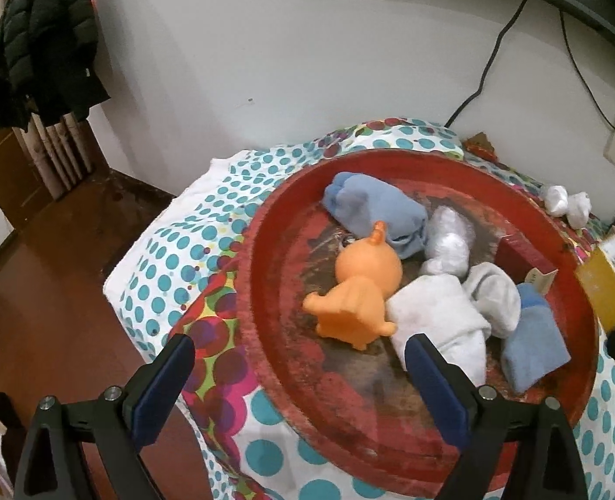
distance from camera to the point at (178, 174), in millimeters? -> 1013 millimeters.
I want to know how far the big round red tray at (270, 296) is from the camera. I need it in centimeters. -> 20.2 centimeters.
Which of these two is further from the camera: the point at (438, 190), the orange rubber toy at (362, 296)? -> The point at (438, 190).
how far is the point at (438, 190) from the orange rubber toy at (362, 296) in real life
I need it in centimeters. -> 21.5 centimeters.
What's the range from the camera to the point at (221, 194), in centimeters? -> 54.6 centimeters.
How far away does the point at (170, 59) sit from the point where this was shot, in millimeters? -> 578 millimeters.
